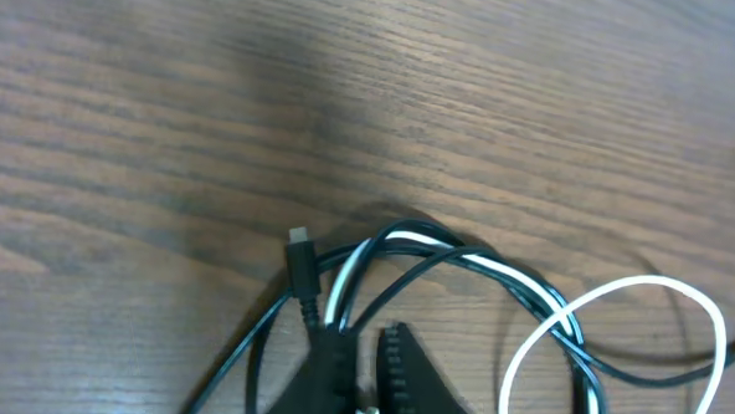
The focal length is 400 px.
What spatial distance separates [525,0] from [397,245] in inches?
7.01

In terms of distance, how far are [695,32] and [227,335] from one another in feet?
1.198

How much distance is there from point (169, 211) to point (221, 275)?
0.108 feet

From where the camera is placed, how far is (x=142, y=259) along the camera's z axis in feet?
0.511

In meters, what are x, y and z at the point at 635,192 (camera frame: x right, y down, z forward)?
(0.160, -0.009, 0.239)

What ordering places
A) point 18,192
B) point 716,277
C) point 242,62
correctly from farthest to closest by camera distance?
point 716,277 → point 242,62 → point 18,192

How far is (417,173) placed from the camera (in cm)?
19.9

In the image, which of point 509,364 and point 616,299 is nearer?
point 509,364

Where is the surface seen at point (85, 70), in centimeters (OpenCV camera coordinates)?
(-11.6, -5.6, 16.3)

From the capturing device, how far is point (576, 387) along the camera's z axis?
20.2cm

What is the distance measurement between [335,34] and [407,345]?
0.167 metres

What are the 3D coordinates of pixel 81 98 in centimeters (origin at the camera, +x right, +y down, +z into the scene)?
(-11.5, -4.4, 16.0)

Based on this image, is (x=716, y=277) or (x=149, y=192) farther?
(x=716, y=277)

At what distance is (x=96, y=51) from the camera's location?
166 mm

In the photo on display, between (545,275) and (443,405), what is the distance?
0.170m

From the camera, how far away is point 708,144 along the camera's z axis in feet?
0.877

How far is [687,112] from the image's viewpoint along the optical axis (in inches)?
10.54

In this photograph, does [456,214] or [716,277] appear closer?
[456,214]

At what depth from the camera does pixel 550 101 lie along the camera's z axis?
9.19 inches

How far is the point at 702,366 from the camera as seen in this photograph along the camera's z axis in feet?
0.750

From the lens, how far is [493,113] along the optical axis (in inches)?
8.65

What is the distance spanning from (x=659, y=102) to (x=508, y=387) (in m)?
0.211

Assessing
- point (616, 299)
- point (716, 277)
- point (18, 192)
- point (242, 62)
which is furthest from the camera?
point (716, 277)
